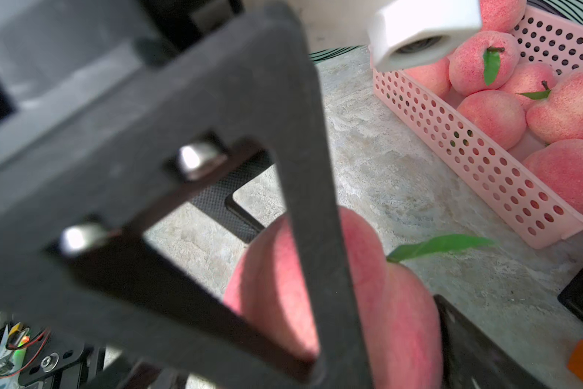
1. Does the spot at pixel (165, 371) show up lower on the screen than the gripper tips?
Yes.
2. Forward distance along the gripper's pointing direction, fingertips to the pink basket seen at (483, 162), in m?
About 0.194 m.
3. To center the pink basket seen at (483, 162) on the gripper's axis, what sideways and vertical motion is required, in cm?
It's 19.9 cm to the right and 3.4 cm down.
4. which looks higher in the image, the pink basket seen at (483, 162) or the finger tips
The pink basket seen at (483, 162) is higher in the image.
